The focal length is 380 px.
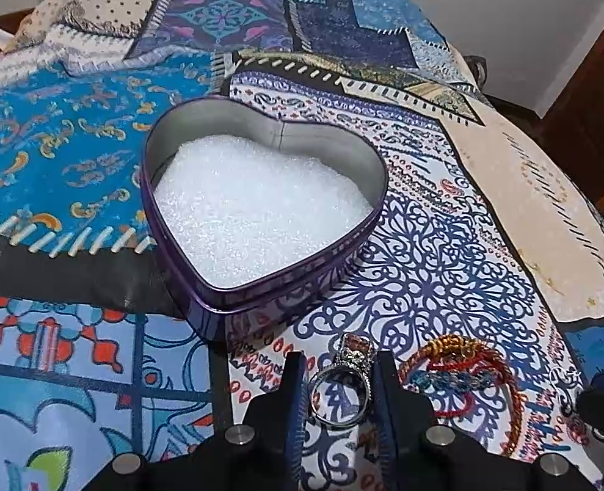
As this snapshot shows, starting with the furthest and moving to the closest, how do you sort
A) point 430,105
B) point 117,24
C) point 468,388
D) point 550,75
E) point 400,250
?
point 550,75 → point 117,24 → point 430,105 → point 400,250 → point 468,388

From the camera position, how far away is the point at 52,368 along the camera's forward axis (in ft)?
0.320

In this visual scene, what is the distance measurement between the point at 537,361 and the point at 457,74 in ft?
1.739

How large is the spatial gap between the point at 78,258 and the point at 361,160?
127 mm

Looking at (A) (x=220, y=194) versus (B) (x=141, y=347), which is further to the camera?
(A) (x=220, y=194)

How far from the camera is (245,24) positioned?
1.430 ft

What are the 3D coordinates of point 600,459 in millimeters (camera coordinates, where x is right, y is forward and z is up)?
(127, 103, -92)

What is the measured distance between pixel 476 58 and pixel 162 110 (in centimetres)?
164.5

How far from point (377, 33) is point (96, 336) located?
25.01 inches

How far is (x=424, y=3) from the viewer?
51.70 inches

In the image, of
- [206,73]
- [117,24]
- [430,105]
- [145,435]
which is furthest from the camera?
[117,24]

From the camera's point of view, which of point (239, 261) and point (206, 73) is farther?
point (206, 73)

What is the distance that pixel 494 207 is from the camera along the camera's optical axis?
0.229 m

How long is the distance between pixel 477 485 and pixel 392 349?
0.080m

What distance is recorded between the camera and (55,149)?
16.3 centimetres

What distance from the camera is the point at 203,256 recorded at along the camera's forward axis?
0.382ft

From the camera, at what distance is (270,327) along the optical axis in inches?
5.49

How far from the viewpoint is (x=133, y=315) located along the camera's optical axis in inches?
4.90

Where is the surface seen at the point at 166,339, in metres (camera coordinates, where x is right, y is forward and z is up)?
(-0.049, 0.125, -0.033)

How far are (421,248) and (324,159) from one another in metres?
0.063

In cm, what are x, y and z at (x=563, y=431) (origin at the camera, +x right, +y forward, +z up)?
(11.0, 11.7, -7.9)

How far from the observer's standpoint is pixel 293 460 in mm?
74

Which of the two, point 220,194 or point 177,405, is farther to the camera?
point 220,194
